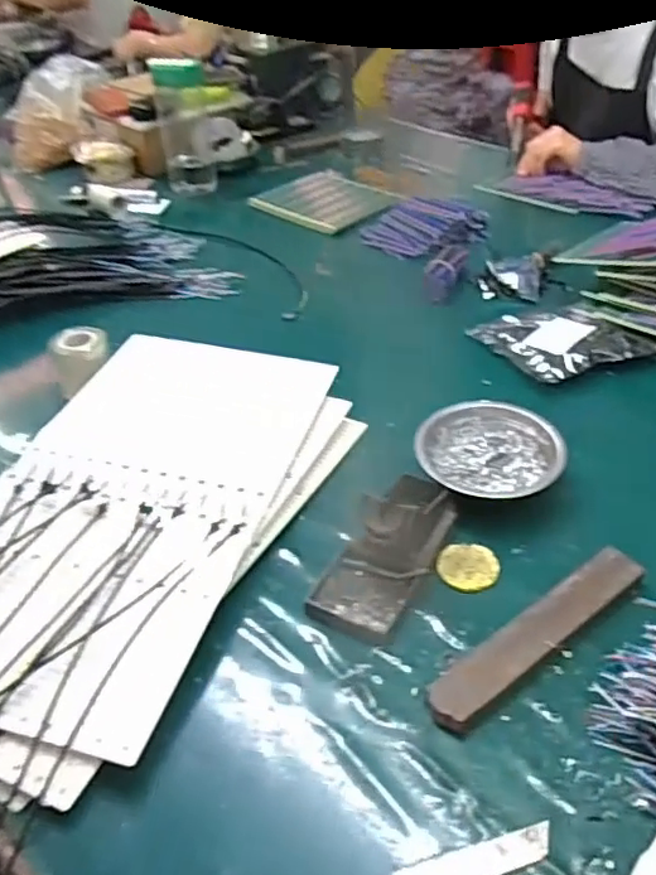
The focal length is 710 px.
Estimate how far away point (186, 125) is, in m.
1.138
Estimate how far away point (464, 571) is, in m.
0.565
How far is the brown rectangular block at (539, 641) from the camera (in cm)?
51.1
